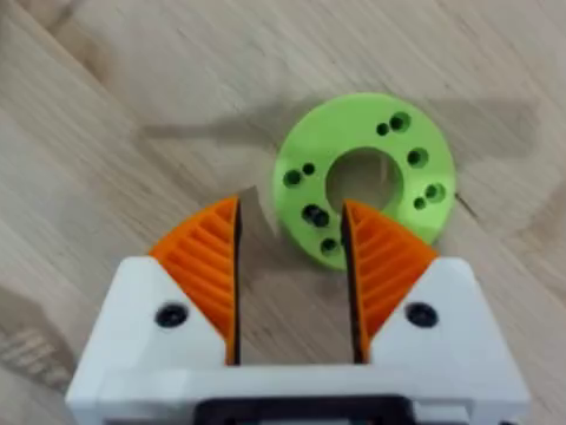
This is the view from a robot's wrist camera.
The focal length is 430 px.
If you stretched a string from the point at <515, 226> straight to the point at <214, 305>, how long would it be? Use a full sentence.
Measured point to point, the point at <515, 226> and the point at <214, 305> are 0.182 metres apart.

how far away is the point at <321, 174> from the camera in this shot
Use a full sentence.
Looking through the camera, the point at <321, 174> is about 0.212 metres away.

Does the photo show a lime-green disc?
yes

